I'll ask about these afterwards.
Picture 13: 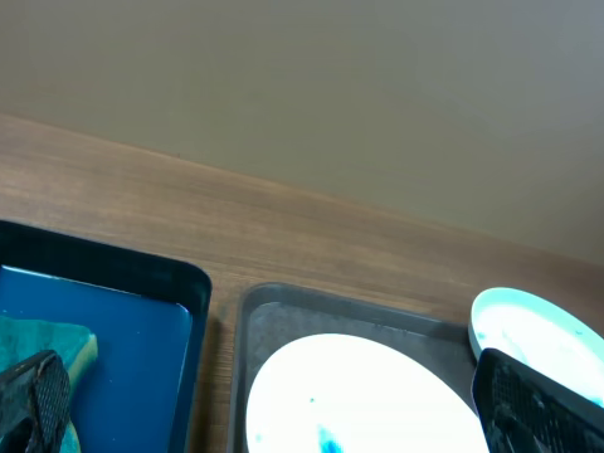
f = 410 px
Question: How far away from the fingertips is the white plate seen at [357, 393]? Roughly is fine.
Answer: About 25 centimetres from the white plate seen at [357, 393].

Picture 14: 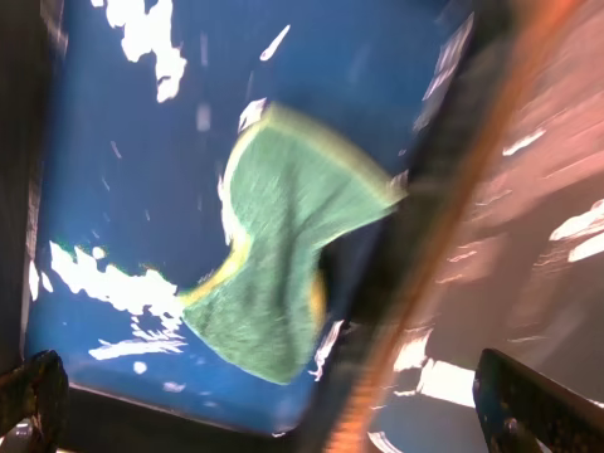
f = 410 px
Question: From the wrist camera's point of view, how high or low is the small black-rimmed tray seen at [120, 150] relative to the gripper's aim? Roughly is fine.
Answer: That's 2 centimetres up, gripper frame.

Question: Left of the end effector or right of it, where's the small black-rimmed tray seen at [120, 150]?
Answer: Left, I think.

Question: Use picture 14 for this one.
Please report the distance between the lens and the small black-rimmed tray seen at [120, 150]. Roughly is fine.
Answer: Approximately 20 centimetres.

